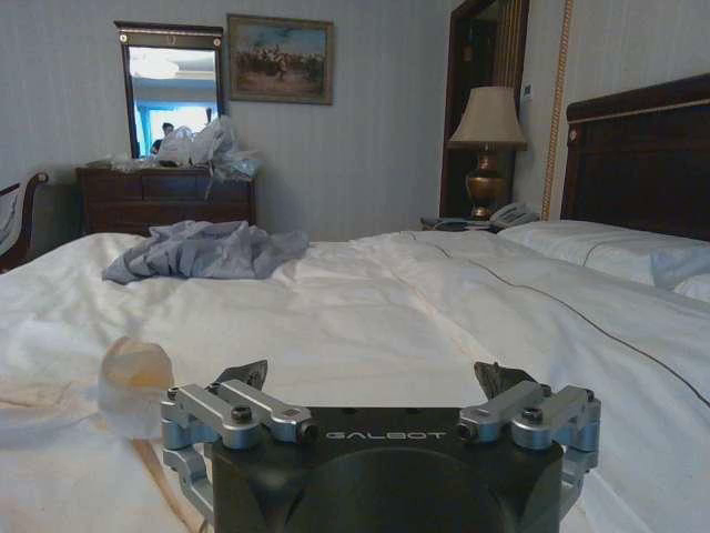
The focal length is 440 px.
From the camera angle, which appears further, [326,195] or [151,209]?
[326,195]

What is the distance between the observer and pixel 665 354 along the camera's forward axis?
0.547 meters

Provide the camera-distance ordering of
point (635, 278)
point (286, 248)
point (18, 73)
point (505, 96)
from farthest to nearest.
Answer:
point (18, 73)
point (505, 96)
point (286, 248)
point (635, 278)

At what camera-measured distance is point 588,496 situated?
1.206ft

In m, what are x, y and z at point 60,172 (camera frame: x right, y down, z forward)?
(-1.846, -0.624, 2.763)

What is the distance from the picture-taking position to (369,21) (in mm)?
3424

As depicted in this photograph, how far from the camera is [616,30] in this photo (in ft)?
5.907

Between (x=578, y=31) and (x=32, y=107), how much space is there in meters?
3.605

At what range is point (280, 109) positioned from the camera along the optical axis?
347.2 cm

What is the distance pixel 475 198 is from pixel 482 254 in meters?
1.390

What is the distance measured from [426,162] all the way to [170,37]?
7.255 ft

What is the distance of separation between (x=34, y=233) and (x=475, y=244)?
2.762 m

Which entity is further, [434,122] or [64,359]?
[434,122]

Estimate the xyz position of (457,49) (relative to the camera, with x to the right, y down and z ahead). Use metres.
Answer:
(0.868, -1.763, 3.452)

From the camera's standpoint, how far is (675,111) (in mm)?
1486

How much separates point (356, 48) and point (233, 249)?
284.7 centimetres

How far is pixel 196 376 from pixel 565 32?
236.5 centimetres

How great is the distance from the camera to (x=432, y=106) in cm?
365.0

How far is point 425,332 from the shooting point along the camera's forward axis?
29.90 inches

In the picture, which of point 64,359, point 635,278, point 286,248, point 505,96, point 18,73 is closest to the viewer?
point 64,359

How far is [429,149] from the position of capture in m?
3.730

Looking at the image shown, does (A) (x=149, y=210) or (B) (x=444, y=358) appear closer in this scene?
(B) (x=444, y=358)

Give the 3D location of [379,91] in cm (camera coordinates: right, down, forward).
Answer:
(25.4, -146.4, 355.9)
